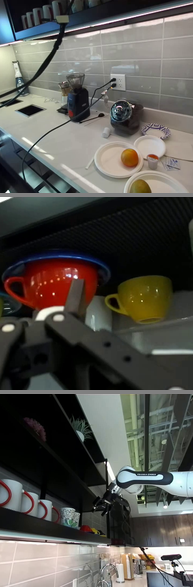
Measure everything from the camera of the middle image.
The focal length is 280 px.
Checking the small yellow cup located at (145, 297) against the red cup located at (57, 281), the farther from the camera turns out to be the small yellow cup.
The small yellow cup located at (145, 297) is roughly 3.0 in across.
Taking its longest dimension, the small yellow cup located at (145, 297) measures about 4.4 in.
